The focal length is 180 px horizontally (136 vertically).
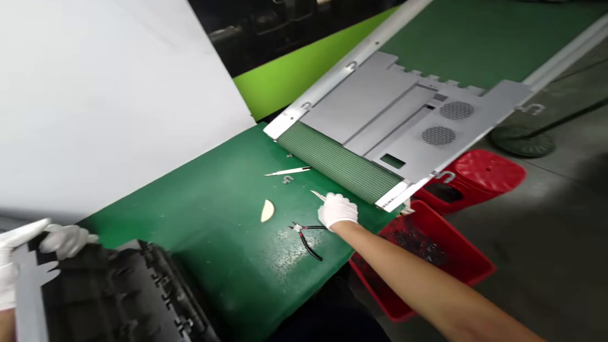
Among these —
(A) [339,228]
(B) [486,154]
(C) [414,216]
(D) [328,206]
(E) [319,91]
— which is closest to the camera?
(A) [339,228]

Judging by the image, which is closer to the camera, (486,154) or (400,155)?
(400,155)

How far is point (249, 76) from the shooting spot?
0.693 metres

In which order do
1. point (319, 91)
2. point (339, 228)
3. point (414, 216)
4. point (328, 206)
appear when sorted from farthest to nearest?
point (414, 216)
point (319, 91)
point (328, 206)
point (339, 228)

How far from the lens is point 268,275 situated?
0.490 m

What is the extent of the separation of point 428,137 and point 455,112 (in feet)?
0.319

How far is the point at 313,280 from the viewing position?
0.480 metres

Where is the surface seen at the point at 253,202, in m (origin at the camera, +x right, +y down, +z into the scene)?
(-0.170, 0.141, 0.593)

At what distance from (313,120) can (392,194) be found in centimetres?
36.1

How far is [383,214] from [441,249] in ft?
3.349

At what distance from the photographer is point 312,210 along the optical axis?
576 millimetres

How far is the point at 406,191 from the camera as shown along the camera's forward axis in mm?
454

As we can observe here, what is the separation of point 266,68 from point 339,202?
2.527 feet

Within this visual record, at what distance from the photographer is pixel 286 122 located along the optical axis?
0.582 meters

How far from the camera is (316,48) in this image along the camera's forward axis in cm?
76.2

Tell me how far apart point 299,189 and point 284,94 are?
60.8 centimetres

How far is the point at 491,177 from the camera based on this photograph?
0.932m

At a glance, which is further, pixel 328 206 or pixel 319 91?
pixel 319 91

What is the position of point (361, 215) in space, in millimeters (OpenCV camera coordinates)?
(179, 184, 561)

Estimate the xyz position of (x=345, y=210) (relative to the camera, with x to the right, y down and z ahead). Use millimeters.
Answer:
(109, 138, 475)

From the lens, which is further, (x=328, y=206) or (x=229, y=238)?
(x=229, y=238)

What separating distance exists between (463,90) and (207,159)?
32.24 inches

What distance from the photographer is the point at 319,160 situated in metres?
0.545
